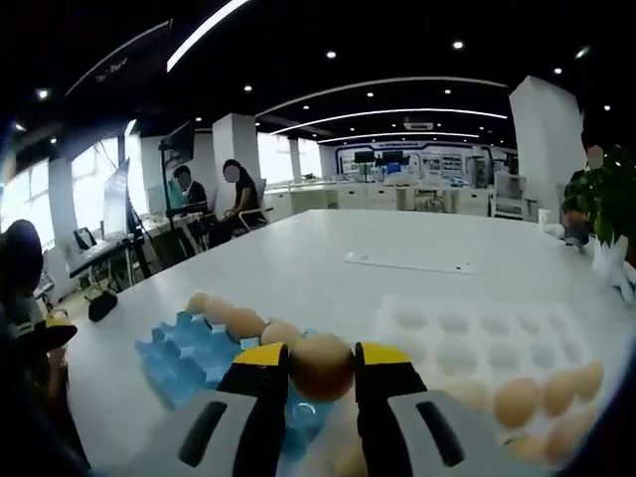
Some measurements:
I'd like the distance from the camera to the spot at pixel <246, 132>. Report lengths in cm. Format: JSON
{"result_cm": 403.9}
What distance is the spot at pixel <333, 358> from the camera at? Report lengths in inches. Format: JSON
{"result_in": 3.9}
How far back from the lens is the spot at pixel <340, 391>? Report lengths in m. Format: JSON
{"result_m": 0.093}
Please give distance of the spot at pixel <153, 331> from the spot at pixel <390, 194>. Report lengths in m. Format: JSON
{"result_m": 2.647}
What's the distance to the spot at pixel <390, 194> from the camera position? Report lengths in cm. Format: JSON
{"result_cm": 248.5}
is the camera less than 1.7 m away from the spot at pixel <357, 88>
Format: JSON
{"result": false}
